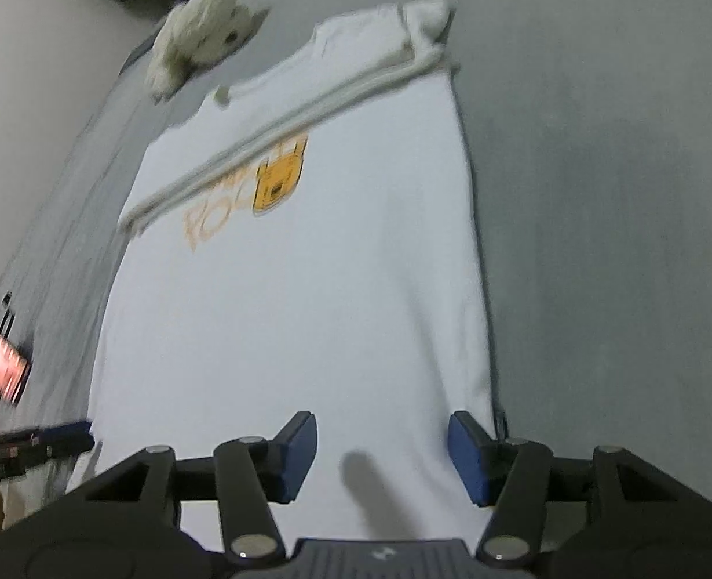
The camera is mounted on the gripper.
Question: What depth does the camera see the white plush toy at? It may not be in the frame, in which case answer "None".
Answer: 537 millimetres

